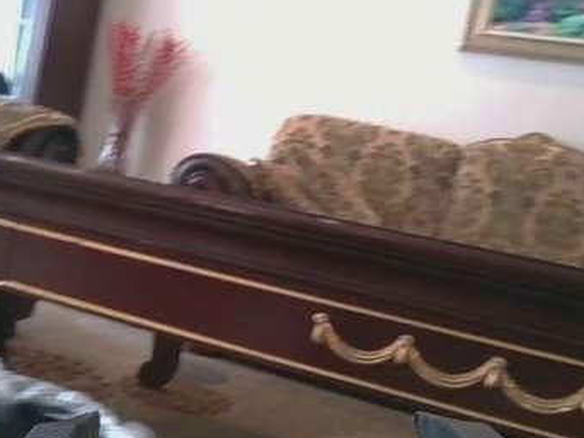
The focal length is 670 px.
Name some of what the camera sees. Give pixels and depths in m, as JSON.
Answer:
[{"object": "table", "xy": [457, 321], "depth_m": 0.824}]

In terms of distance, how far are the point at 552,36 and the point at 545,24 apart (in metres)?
0.057

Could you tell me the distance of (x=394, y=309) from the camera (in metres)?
0.844

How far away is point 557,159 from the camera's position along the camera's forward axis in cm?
258.1

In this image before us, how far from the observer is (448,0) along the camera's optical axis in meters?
2.980

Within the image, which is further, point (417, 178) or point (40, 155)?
point (417, 178)

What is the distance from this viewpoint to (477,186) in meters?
2.605

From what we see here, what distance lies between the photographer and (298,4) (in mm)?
3155

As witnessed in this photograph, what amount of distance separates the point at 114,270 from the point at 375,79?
7.511 feet

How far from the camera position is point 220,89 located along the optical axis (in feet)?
10.617

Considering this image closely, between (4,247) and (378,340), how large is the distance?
1.923 feet

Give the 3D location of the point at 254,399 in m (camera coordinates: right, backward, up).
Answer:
(-0.102, -1.779, -0.490)

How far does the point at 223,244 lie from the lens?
2.959 ft

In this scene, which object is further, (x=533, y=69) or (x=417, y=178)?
(x=533, y=69)

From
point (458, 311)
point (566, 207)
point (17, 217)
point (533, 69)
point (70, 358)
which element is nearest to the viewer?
point (458, 311)

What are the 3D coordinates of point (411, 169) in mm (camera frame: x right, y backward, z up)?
(457, -2669, 188)

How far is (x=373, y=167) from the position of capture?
2.693 m
